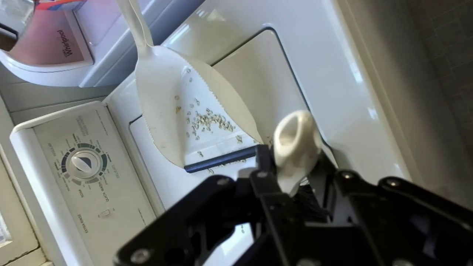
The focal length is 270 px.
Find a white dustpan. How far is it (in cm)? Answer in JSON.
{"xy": [179, 102], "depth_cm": 50.5}
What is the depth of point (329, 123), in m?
0.349
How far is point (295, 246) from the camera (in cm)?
7.5
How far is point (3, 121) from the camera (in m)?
0.751
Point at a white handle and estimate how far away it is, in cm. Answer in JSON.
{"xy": [298, 139], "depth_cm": 14.6}
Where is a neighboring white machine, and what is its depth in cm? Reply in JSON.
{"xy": [299, 62], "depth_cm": 35.1}
